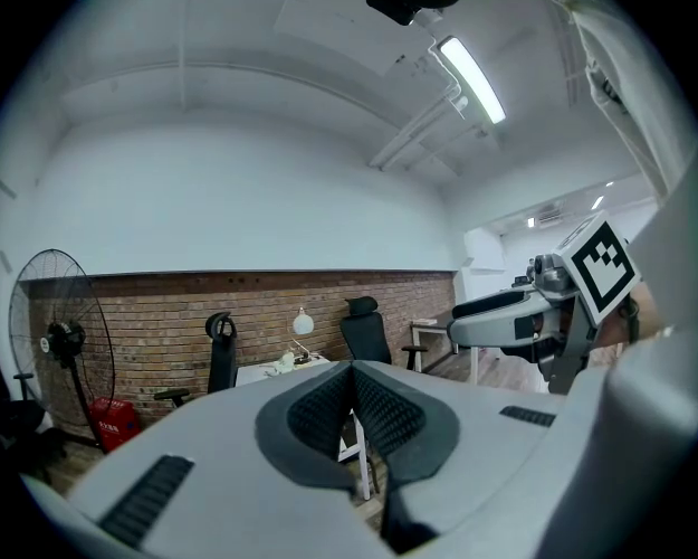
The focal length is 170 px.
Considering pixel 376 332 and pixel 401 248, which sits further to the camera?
pixel 401 248

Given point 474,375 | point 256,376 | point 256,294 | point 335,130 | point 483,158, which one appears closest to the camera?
point 256,376

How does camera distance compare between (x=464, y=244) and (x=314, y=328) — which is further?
(x=464, y=244)

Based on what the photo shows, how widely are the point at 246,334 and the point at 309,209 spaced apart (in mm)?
1104

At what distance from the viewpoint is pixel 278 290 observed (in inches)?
49.46

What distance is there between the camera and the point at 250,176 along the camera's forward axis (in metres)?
1.104

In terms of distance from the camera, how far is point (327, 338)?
1.402m

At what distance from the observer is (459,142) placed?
1.839 meters

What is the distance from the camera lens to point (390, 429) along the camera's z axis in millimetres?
68

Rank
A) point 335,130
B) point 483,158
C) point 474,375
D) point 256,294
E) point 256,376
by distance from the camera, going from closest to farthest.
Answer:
point 256,376
point 256,294
point 474,375
point 335,130
point 483,158

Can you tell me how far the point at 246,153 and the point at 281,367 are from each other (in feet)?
5.409

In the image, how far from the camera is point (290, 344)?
123.4cm

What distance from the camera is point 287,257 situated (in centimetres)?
119.4

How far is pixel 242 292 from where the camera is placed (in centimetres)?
111.5

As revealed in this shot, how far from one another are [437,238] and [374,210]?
1.265 m

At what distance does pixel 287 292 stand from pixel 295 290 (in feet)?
0.218

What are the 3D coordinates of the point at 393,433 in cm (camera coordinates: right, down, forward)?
(2.2, 7.8, 6.6)

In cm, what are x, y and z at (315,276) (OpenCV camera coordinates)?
(-28.8, -2.4, 143.1)

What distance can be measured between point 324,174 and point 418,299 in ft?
6.011

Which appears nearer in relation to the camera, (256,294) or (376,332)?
(256,294)

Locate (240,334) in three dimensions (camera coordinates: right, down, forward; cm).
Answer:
(-77.7, 39.6, 105.8)

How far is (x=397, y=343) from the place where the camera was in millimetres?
1809

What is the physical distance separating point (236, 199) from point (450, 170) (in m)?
3.122
